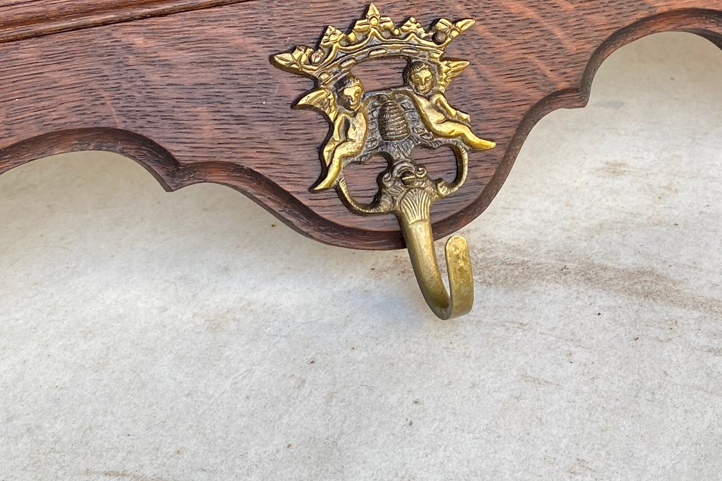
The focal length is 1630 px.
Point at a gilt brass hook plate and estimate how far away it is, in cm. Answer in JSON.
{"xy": [395, 135], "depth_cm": 71.3}
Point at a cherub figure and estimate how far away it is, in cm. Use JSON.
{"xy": [343, 126], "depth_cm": 70.8}
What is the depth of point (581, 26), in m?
0.732
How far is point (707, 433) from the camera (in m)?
0.638
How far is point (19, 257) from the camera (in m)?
0.812
